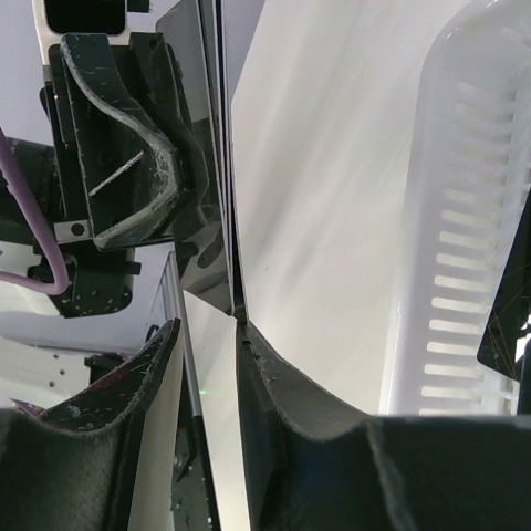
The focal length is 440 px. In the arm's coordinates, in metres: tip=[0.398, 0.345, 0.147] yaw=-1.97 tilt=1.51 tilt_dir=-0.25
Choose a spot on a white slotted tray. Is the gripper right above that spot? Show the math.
White slotted tray: pixel (497, 93)
Going straight down, the gripper lands at: (434, 363)
Error right in the image ≈ 0.062 m
Error up in the image ≈ 0.105 m
Image right, in the arm's axes = (cos(yaw), sin(yaw)) = (cos(-1.97), sin(-1.97)) = (-0.389, -0.921)
Image up, in the arm's axes = (-sin(yaw), cos(yaw)) = (0.921, -0.389)
Move = error right × image right + error up × image up = 0.062 × (-0.389, -0.921) + 0.105 × (0.921, -0.389) = (0.073, -0.098) m
Goal = tip + move = (0.398, 0.345) + (0.073, -0.098) = (0.471, 0.247) m
Length of the move = √(0.073² + (-0.098)²) = 0.122 m
Lined up (within 0.02 m)? 0.122 ≥ 0.02, so no
